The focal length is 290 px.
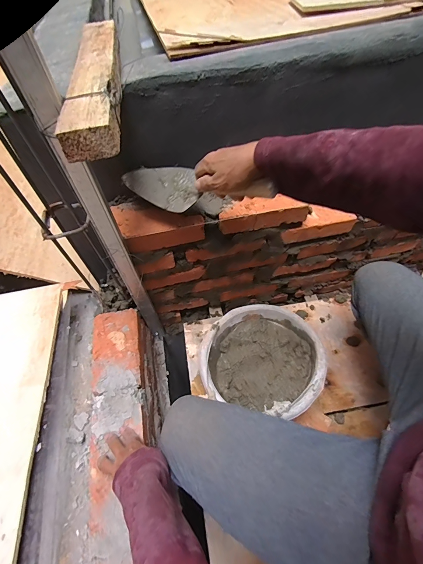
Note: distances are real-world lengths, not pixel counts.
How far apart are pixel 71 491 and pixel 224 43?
34.22 inches

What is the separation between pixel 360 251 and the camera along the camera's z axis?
80.1cm

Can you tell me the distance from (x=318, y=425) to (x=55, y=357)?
59.9 centimetres

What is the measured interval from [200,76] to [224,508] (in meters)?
0.645

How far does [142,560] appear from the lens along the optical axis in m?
0.312

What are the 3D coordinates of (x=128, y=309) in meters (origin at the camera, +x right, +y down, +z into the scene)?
(-0.204, 0.068, 0.713)

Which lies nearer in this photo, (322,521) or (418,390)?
(322,521)

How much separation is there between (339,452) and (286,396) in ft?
0.548

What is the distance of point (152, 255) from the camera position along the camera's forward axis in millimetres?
624

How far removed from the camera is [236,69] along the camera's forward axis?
1.582 feet

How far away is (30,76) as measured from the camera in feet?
1.046

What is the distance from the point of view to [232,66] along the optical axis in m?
0.479

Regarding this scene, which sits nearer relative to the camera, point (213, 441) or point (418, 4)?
point (213, 441)

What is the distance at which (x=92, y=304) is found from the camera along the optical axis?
83.5 centimetres

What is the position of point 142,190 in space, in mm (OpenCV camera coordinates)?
(-131, -173, 547)

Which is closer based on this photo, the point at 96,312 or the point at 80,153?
the point at 80,153

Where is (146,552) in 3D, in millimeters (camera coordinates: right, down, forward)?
(-70, 292, 314)

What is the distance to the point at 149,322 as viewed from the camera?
0.811 m

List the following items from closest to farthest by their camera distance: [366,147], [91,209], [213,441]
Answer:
[366,147] < [213,441] < [91,209]

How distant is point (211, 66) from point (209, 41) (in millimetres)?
47

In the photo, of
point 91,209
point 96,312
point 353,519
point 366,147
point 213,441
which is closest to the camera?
point 366,147

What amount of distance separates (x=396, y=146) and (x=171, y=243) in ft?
1.361

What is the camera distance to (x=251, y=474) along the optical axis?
15.16 inches
